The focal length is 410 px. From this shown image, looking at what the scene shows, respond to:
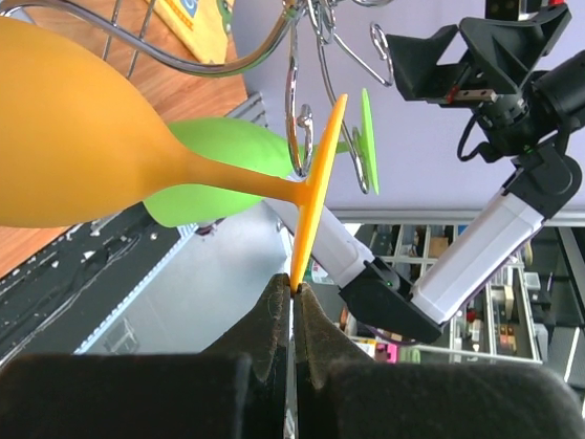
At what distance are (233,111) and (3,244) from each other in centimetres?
48.4

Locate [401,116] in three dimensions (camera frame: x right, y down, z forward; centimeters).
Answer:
(21.3, -20.1, 80.7)

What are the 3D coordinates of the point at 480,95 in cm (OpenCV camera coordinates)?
(18.5, -12.2, 40.4)

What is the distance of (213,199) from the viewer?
301mm

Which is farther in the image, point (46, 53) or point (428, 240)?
point (428, 240)

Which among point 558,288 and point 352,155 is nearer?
point 352,155

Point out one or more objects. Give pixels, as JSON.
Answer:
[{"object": "opaque orange wine glass", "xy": [56, 132]}]

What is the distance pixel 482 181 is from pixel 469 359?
3.82 m

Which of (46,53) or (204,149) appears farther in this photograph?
(204,149)

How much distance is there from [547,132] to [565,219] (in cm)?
41.8

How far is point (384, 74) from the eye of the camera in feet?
2.55

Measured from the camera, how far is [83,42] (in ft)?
1.53

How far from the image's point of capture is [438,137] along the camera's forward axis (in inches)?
31.63

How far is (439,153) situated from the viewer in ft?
2.68

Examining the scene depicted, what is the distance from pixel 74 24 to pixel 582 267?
5.73 meters

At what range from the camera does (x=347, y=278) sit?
548 mm

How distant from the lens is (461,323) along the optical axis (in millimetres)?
4499

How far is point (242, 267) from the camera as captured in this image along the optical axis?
0.82 m
